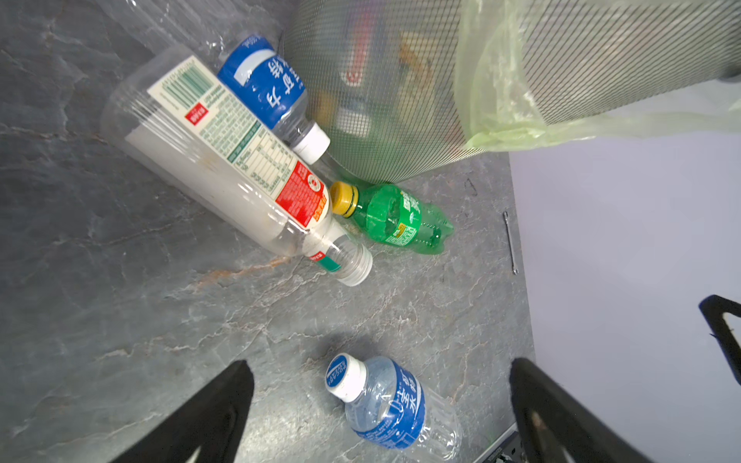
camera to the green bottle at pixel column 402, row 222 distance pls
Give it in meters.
0.269 meters

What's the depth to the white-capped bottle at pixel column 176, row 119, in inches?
5.4 inches

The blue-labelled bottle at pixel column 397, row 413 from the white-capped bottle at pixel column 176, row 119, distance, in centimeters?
24.6 centimeters

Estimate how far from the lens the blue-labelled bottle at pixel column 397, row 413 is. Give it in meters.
0.215 meters

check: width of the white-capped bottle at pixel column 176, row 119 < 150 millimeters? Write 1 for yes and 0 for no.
1

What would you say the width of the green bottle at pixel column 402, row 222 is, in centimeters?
5.7 centimeters

